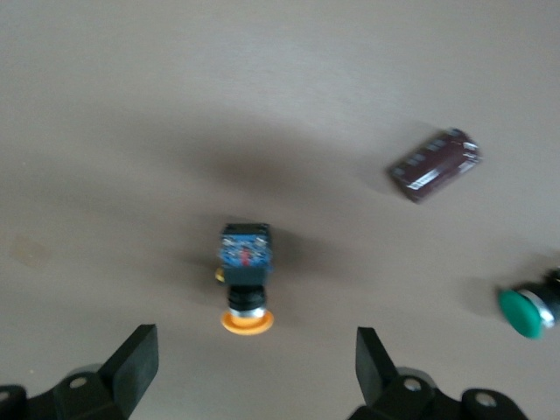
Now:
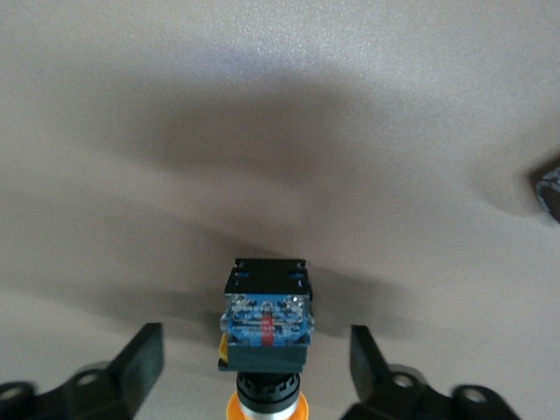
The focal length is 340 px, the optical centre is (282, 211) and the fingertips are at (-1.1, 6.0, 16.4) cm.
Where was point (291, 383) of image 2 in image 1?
[261, 296]
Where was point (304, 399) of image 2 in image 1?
[269, 312]
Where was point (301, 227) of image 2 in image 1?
[263, 203]
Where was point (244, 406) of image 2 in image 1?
[232, 309]
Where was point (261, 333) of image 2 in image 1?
[242, 259]
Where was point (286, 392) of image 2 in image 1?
[257, 299]
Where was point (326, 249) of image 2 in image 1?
[279, 217]
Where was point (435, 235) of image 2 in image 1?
[340, 206]
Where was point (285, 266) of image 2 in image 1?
[255, 225]
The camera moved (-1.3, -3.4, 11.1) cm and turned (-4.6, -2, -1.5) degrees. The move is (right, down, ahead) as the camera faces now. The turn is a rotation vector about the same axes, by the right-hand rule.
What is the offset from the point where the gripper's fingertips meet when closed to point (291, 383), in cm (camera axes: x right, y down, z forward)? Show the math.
In image 1: (261, 296)
Lens distortion: small
Without the rotation = (261, 296) rotated by (4.6, 2, 1.5) degrees = (271, 267)
Parallax in y = 267 - 383 = -116 px
Pixels from centre = 267 - 211 = 56 px
Depth = (focal length · move down - pixels from centre · move ahead) / parallax = (340 · (-3.4) - 56 · 11.1) / (-116) = (-1156 - 621.6) / (-116) = -1777.6 / (-116) = 15.3 cm
Right of the camera = (x - centre x) · depth / focal length = (291 - 282) · 15.3 / 340 = 0.4 cm
Down from the camera = (y - centre y) · depth / focal length = (383 - 211) · 15.3 / 340 = 7.7 cm
From the fingertips = (right, down, depth) - fingertips = (0.4, 7.7, 15.3) - (-1.1, 6.0, 16.4) = (1.5, 1.7, -1.1) cm
Between the fingers? maybe
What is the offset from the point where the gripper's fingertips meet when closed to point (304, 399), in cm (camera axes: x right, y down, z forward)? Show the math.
In image 1: (269, 312)
Lens distortion: small
Without the rotation = (269, 312) rotated by (4.6, 2, 1.5) degrees = (279, 283)
Parallax in y = 283 - 399 = -116 px
Pixels from centre = 283 - 211 = 72 px
Depth = (focal length · move down - pixels from centre · move ahead) / parallax = (340 · (-3.4) - 72 · 11.1) / (-116) = (-1156 - 799.2) / (-116) = -1955.2 / (-116) = 16.9 cm
Right of the camera ≈ 1.1 cm
Down from the camera ≈ 9.5 cm
From the fingertips = (right, down, depth) - fingertips = (1.1, 9.5, 16.9) - (-1.1, 6.0, 16.4) = (2.2, 3.5, 0.5) cm
Between the fingers? no
